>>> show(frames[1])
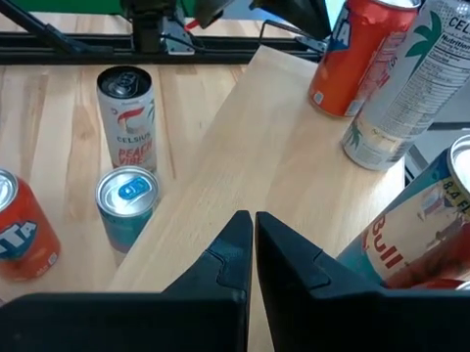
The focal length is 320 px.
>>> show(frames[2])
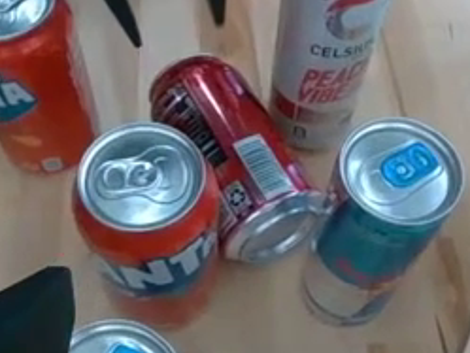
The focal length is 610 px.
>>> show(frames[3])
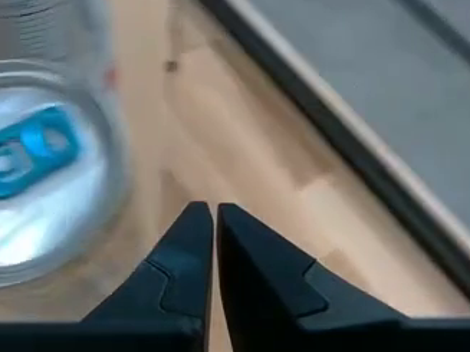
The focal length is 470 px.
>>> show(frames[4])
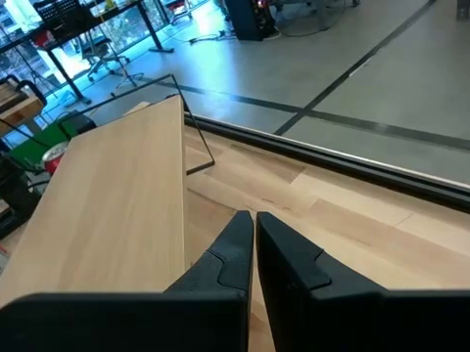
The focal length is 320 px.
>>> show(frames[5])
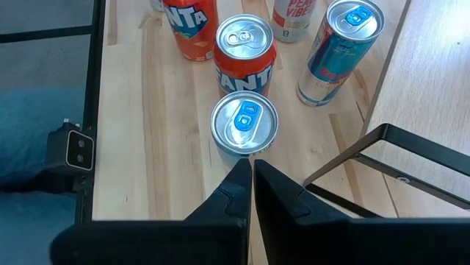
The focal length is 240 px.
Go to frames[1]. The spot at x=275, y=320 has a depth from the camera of 8 cm.
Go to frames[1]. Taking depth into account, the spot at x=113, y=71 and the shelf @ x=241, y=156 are 16 cm apart.
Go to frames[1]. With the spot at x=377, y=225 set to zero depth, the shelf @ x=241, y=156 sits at 12 cm.
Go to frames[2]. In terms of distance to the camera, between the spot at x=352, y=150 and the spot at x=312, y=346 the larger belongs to the spot at x=312, y=346.
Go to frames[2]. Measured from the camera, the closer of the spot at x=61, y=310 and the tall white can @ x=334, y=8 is the spot at x=61, y=310.
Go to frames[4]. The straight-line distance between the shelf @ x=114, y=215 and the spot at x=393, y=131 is 166 cm.
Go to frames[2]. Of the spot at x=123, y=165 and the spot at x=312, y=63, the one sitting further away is the spot at x=312, y=63.
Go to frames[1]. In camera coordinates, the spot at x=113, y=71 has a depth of 33 cm.
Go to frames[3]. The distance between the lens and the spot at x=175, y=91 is 43 cm.
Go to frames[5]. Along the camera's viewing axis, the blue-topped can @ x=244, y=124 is 18 cm out.
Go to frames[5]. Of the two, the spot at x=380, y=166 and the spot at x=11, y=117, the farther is the spot at x=11, y=117.
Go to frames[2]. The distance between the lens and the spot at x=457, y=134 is 43 cm.
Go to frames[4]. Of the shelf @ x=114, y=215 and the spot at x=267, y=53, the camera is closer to the shelf @ x=114, y=215.
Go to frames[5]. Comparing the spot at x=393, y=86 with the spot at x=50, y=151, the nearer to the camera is the spot at x=393, y=86.
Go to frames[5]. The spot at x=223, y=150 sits 19 cm from the camera.
